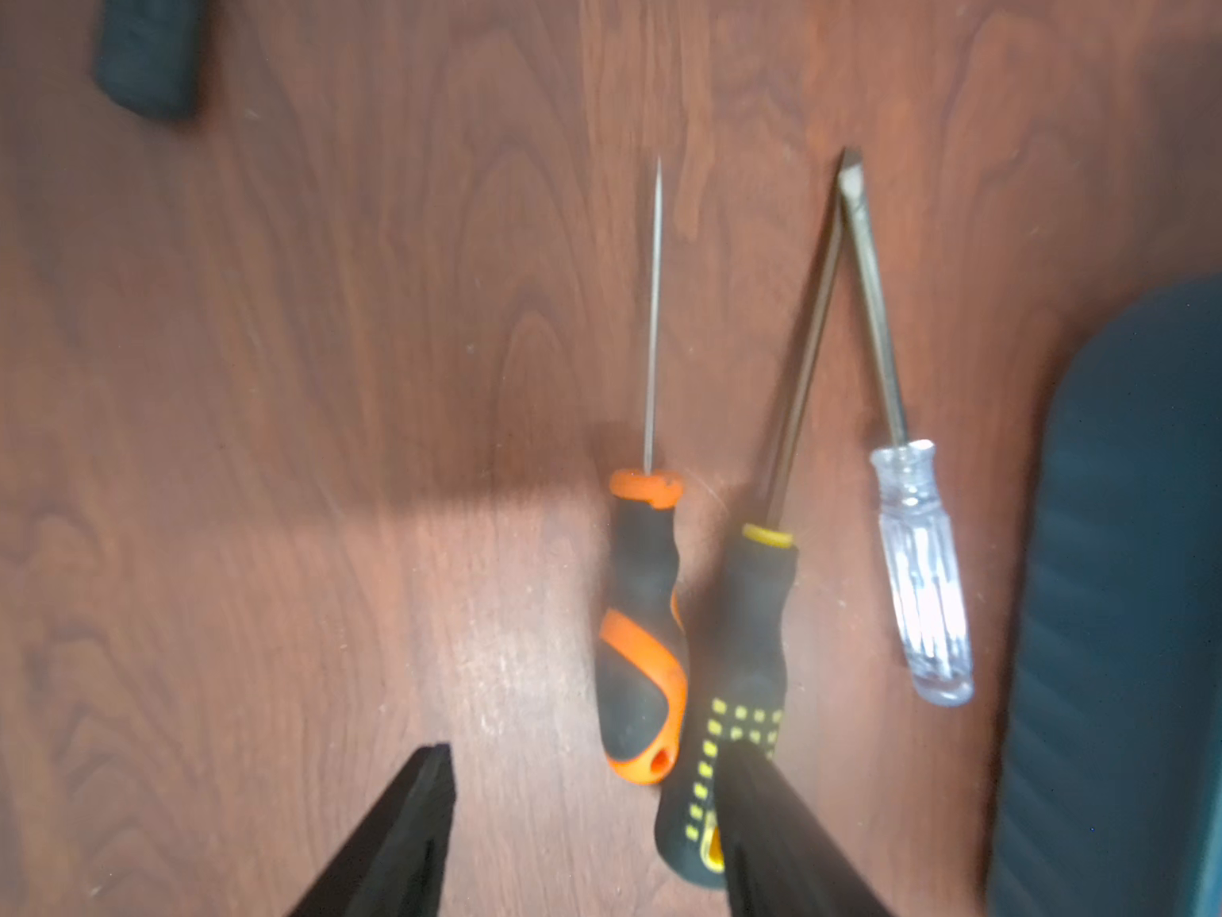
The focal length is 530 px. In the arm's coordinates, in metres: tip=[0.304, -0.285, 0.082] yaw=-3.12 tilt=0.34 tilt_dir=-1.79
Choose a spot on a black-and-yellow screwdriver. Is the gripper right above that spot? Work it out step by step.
Black-and-yellow screwdriver: pixel (738, 668)
Spot straight below the gripper: (574, 589)
Gap right in the picture ~ 0.045 m
Gap up in the picture ~ -0.015 m
Picture right, in the arm's axes = (cos(yaw), sin(yaw)) = (cos(-3.12), sin(-3.12)) = (-1.000, -0.022)
Picture up, in the arm's axes = (-sin(yaw), cos(yaw)) = (0.022, -1.000)
Move = gap right * picture right + gap up * picture up = 0.045 * (-1.000, -0.022) + (-0.015) * (0.022, -1.000) = (-0.045, 0.014) m
Goal = tip + move = (0.304, -0.285) + (-0.045, 0.014) = (0.259, -0.271) m
Length of the move = sqrt((-0.045)**2 + 0.014**2) = 0.047 m
Lined up (within 0.02 m)? 0.047 >= 0.02, so no
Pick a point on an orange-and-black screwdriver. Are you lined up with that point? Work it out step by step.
Orange-and-black screwdriver: pixel (644, 626)
Spot straight below the gripper: (574, 589)
Gap right in the picture ~ 0.018 m
Gap up in the picture ~ -0.003 m
Picture right, in the arm's axes = (cos(yaw), sin(yaw)) = (cos(-3.12), sin(-3.12)) = (-1.000, -0.022)
Picture up, in the arm's axes = (-sin(yaw), cos(yaw)) = (0.022, -1.000)
Move = gap right * picture right + gap up * picture up = 0.018 * (-1.000, -0.022) + (-0.003) * (0.022, -1.000) = (-0.018, 0.003) m
Goal = tip + move = (0.304, -0.285) + (-0.018, 0.003) = (0.286, -0.282) m
Length of the move = sqrt((-0.018)**2 + 0.003**2) = 0.018 m
Lined up (within 0.02 m)? 0.018 < 0.02, so yes
